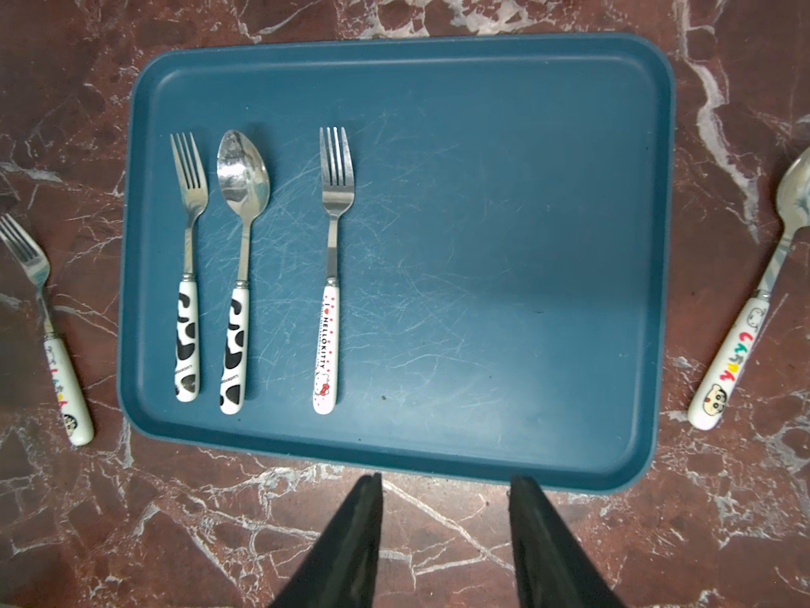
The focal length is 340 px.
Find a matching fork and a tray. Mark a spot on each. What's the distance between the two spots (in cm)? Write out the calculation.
Matching fork: pixel (335, 150), depth ≈ 24.0 cm
Tray: pixel (503, 229), depth ≈ 22.8 cm
Offset in the image plane ≈ 12.8 cm
Depth offset = 24.0 − 22.8 = 1.2 cm
Straight-line distance = √(offset in the image plane² + depth offset²) = √(12.8² + 1.2²) = 12.9 cm
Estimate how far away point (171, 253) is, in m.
0.262
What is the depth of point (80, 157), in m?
0.279
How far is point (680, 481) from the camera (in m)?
0.221
